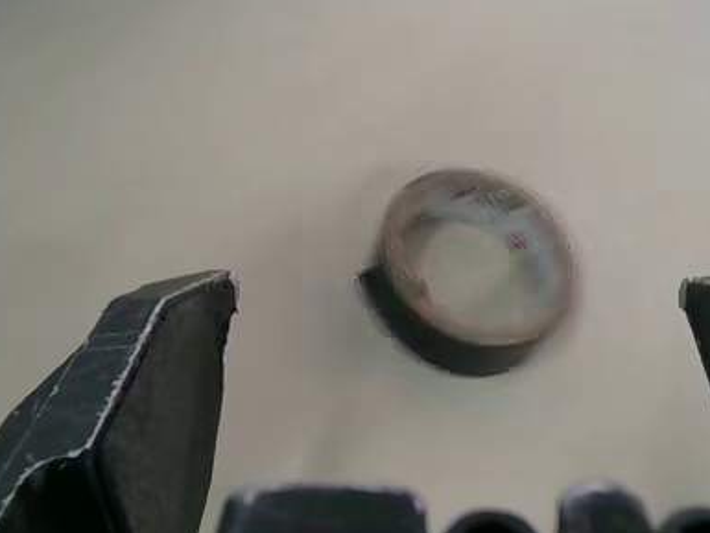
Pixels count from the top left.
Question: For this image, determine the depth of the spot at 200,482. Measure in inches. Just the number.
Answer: 3.3

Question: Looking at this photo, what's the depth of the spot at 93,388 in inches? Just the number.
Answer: 2.6

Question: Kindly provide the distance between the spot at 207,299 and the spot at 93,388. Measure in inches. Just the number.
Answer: 1.1

